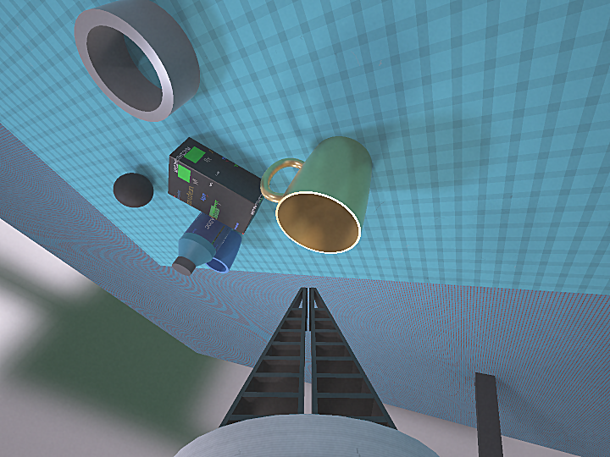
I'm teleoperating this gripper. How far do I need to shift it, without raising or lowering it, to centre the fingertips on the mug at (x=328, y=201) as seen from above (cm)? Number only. 6
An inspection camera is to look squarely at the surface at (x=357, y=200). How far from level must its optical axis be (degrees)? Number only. 1
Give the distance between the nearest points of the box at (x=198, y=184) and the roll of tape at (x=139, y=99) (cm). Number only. 5
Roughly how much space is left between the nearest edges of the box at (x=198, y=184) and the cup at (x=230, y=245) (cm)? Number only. 7
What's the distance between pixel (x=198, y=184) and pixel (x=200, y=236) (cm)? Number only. 8
